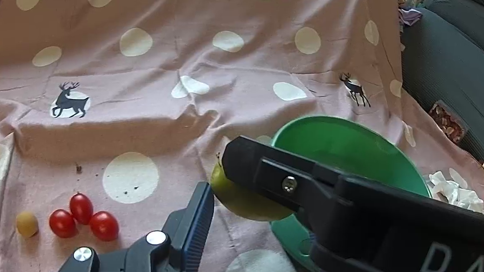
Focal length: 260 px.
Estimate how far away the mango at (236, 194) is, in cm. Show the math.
Physical span: about 3.5 cm
Endpoints: (210, 177), (275, 220)
Span in pixels = sqrt((275 - 210)^2 + (220 - 177)^2) = 78 px
Depth = focal length * physical span / span in pixels = 260 * 3.5 / 78 = 11.7 cm
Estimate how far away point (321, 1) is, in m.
0.603
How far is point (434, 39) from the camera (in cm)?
68.1
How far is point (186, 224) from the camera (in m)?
0.088
